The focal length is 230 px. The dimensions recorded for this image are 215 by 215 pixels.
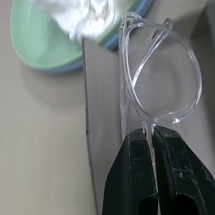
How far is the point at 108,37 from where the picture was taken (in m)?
0.186

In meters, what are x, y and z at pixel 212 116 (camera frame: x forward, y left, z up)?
(0.129, -0.062, -0.005)

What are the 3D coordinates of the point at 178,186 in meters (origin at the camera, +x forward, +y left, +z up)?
(0.061, -0.020, -0.022)

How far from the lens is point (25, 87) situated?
0.275 m

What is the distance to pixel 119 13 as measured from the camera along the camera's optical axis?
185mm

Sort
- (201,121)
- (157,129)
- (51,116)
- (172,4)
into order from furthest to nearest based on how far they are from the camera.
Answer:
(51,116)
(172,4)
(201,121)
(157,129)

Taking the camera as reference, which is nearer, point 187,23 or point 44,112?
point 187,23

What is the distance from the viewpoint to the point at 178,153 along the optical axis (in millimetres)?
71

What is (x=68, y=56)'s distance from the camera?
0.222 metres

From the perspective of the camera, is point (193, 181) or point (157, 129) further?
point (157, 129)

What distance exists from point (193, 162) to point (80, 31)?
172 mm

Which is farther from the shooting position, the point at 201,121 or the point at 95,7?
the point at 95,7

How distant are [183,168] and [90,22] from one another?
169 mm

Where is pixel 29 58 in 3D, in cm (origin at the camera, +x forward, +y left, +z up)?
(25.8, 8.6, 5.5)

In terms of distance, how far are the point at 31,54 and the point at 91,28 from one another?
9.3 centimetres

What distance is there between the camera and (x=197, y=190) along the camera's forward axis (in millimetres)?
60

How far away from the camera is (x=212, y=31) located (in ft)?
0.413

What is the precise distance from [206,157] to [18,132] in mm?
212

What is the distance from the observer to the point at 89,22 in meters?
0.203

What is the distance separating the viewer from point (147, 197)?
0.059 meters

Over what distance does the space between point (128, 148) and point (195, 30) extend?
0.346ft

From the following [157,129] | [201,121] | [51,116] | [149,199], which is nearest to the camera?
[149,199]
